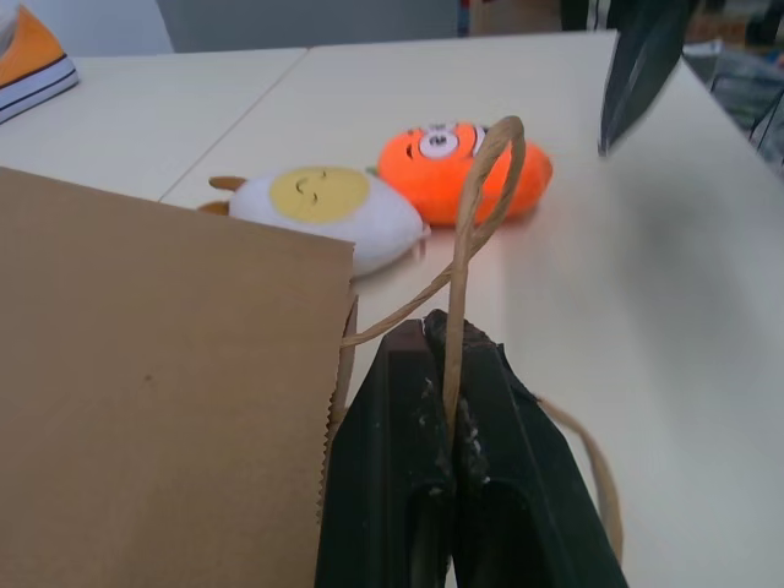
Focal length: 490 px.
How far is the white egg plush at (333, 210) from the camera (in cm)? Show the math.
Physical span ≈ 8.3 cm
Edge pixels: (263, 177), (410, 248)
Apparent span = √((410 − 263)² + (248 − 177)²) = 163 px
Depth = focal length × physical span / apparent span = 490 × 8.3 / 163 = 25.0 cm
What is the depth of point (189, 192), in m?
0.312
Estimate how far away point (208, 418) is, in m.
0.117
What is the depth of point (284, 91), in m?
0.447
